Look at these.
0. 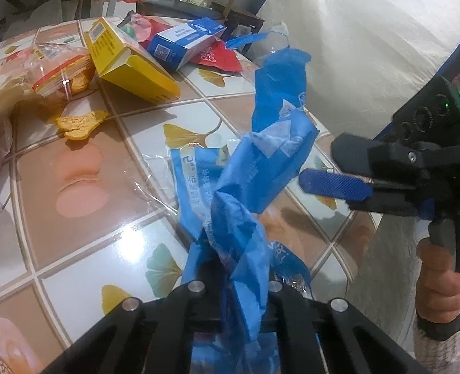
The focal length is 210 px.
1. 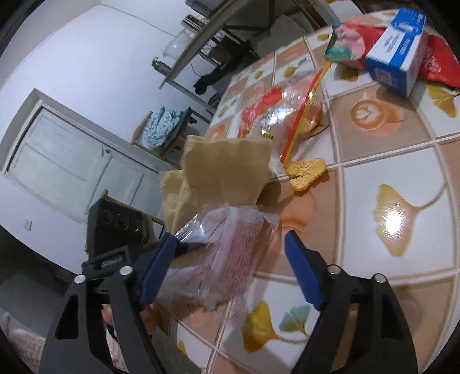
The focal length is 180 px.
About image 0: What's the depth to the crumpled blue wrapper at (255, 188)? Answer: 3.8 inches.
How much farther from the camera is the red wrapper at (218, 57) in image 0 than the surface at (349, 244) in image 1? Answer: 7.5 inches.
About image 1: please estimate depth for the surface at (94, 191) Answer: 51.9 inches.
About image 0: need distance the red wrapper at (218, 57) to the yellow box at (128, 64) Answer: 8.8 inches.
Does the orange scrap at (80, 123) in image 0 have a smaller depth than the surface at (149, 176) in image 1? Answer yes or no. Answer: Yes.
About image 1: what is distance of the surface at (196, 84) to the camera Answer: 46.4 inches.
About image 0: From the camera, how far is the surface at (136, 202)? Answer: 5.0 inches.
